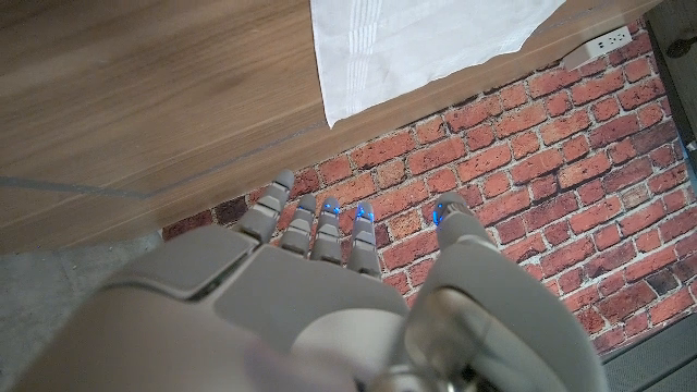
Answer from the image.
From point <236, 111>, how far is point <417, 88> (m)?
0.325 meters
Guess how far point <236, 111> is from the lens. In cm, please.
27.4 centimeters
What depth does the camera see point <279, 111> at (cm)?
31.3 centimeters
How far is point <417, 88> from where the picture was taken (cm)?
45.2 centimeters
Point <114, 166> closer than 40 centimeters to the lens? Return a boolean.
True
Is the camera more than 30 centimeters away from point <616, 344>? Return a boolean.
True
